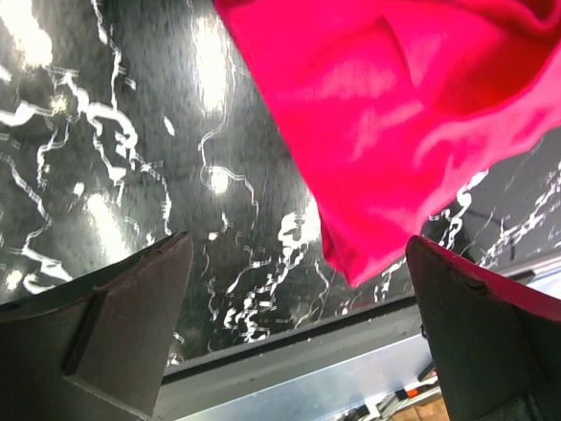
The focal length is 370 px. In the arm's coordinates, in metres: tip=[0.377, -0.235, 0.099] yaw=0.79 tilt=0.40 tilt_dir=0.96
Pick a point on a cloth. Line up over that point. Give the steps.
Cloth: pixel (440, 85)
Where the gripper would land: (243, 127)
Gap right in the image ~ 0.077 m
Gap up in the image ~ 0.039 m
Image right, in the arm's axes = (cos(yaw), sin(yaw)) = (cos(0.79), sin(0.79)) = (0.704, 0.710)
Image up, in the arm's axes = (-sin(yaw), cos(yaw)) = (-0.710, 0.704)
Move = gap right * image right + gap up * image up = 0.077 * (0.704, 0.710) + 0.039 * (-0.710, 0.704) = (0.027, 0.082) m
New position = tip + move = (0.377, -0.235) + (0.027, 0.082) = (0.404, -0.153) m
Distance to move = sqrt(0.027**2 + 0.082**2) = 0.086 m
Lined up to begin with (within 0.02 m)? 0.086 >= 0.02, so no
